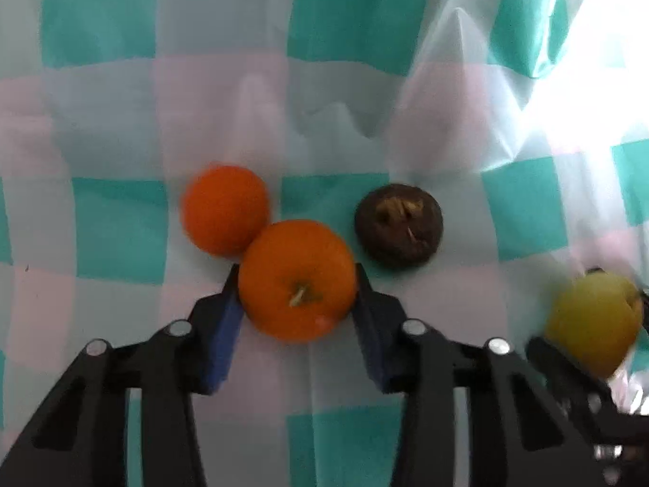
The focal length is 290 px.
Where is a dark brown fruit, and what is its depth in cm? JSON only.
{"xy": [399, 224], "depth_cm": 12.2}
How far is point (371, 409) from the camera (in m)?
0.092
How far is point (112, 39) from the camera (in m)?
0.088
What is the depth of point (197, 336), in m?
0.074
